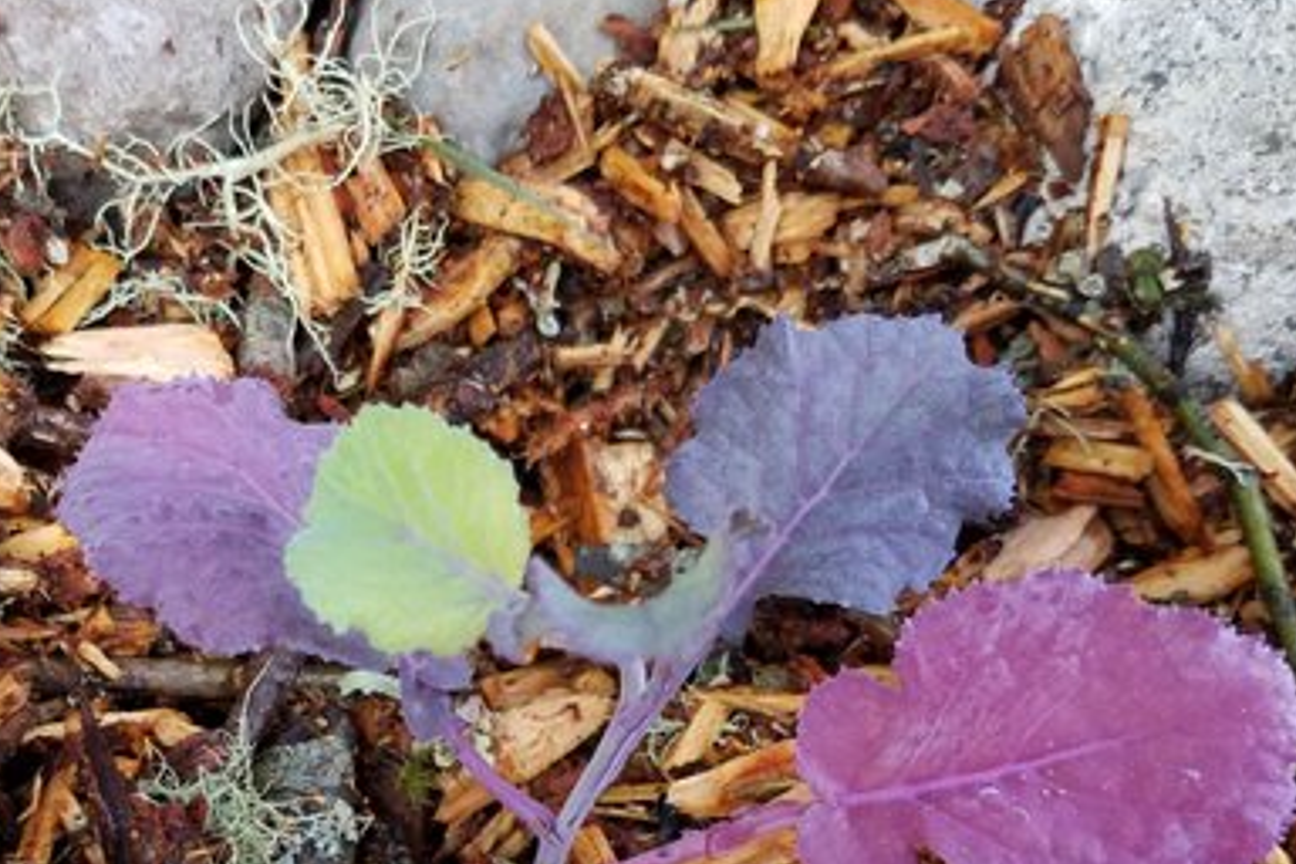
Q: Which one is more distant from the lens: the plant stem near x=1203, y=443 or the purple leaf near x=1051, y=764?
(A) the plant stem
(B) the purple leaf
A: A
